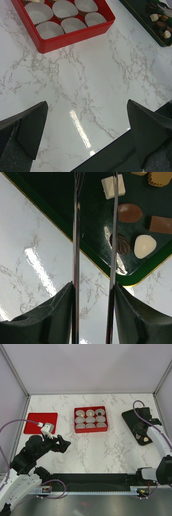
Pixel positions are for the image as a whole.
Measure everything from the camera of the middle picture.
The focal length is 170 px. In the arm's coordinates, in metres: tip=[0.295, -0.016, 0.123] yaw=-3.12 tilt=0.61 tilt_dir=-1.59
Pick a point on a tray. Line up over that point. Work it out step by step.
Tray: pixel (46, 187)
Going straight down, the gripper lands at: (91, 262)
Error right in the image ~ -0.061 m
Error up in the image ~ 0.101 m
Image right, in the arm's axes = (cos(yaw), sin(yaw)) = (cos(-3.12), sin(-3.12)) = (-1.000, -0.022)
Image up, in the arm's axes = (-sin(yaw), cos(yaw)) = (0.022, -1.000)
Move = error right * image right + error up * image up = -0.061 * (-1.000, -0.022) + 0.101 * (0.022, -1.000) = (0.063, -0.100) m
Target = tip + move = (0.295, -0.016) + (0.063, -0.100) = (0.358, -0.116) m
Distance to move = sqrt(0.063**2 + (-0.100)**2) = 0.118 m
Lined up before moving (within 0.02 m)? 0.118 >= 0.02, so no
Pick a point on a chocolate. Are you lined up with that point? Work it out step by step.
Chocolate: pixel (130, 213)
Going straight down, the gripper lands at: (91, 262)
Error right in the image ~ 0.052 m
Error up in the image ~ 0.068 m
Image right, in the arm's axes = (cos(yaw), sin(yaw)) = (cos(-3.12), sin(-3.12)) = (-1.000, -0.022)
Image up, in the arm's axes = (-sin(yaw), cos(yaw)) = (0.022, -1.000)
Move = error right * image right + error up * image up = 0.052 * (-1.000, -0.022) + 0.068 * (0.022, -1.000) = (-0.051, -0.069) m
Target = tip + move = (0.295, -0.016) + (-0.051, -0.069) = (0.244, -0.085) m
Distance to move = sqrt((-0.051)**2 + (-0.069)**2) = 0.086 m
Lined up (within 0.02 m)? 0.086 >= 0.02, so no
